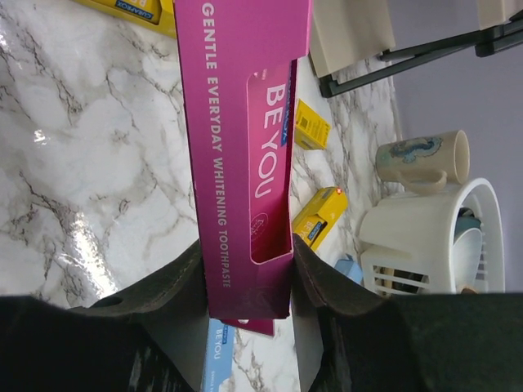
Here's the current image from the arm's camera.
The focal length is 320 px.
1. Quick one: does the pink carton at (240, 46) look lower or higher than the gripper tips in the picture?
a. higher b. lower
a
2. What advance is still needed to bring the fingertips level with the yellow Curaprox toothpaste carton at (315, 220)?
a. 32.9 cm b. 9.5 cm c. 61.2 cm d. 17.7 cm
d
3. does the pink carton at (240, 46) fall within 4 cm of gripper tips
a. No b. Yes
a
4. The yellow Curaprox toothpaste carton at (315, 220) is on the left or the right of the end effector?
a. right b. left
a
